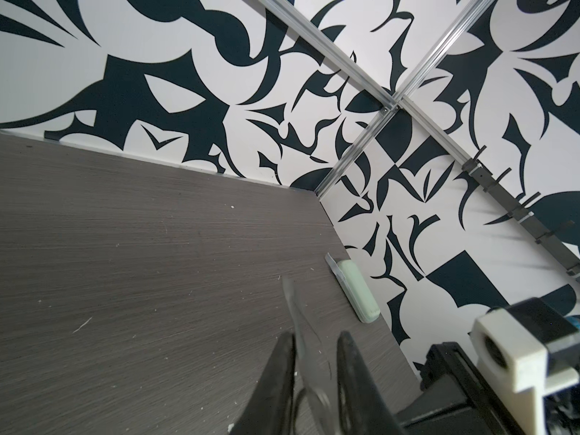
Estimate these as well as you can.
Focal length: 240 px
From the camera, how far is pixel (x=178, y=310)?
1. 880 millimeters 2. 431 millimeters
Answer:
2
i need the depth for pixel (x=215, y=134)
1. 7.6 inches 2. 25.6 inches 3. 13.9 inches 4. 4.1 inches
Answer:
2
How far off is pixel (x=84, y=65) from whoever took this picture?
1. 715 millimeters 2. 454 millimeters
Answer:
2
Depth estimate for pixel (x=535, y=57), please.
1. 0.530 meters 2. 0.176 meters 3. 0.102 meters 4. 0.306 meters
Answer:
1
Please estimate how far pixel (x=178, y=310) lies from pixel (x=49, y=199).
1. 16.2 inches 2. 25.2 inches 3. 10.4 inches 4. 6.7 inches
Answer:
3
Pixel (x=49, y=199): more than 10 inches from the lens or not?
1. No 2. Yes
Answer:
2
